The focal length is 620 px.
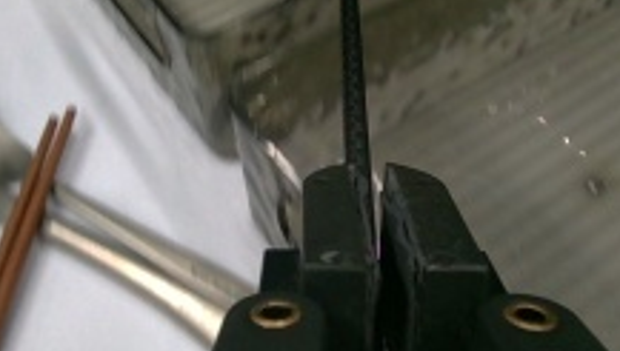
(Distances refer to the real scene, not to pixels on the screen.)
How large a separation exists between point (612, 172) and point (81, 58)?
10.21 inches

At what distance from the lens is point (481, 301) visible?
7.1 cm

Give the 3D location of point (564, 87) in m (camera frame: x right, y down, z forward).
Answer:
(0.121, -0.042, 0.296)

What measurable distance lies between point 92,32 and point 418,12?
18.2cm

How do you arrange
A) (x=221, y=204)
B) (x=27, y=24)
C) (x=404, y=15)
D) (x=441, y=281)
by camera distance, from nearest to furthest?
(x=441, y=281) → (x=404, y=15) → (x=221, y=204) → (x=27, y=24)

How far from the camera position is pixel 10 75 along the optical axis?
311mm

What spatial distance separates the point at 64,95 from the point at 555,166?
232mm

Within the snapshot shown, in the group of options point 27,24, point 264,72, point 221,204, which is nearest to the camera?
point 264,72

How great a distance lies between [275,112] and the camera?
0.221 metres

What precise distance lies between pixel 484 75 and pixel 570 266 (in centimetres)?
10.3

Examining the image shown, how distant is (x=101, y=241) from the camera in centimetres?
25.1

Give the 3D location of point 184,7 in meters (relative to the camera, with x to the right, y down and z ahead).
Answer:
(-0.068, -0.092, 0.336)

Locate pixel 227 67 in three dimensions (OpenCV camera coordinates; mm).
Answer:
(-30, -40, 226)

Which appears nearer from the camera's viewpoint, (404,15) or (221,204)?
(404,15)

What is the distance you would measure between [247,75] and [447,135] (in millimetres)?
116

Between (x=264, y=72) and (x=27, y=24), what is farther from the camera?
(x=27, y=24)

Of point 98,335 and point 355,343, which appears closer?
point 355,343

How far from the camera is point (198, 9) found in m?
0.334

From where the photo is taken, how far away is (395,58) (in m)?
0.251

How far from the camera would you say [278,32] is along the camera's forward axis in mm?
225

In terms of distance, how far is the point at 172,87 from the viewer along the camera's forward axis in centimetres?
27.7

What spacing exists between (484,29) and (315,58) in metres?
0.100

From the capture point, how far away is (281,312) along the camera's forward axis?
0.069 meters
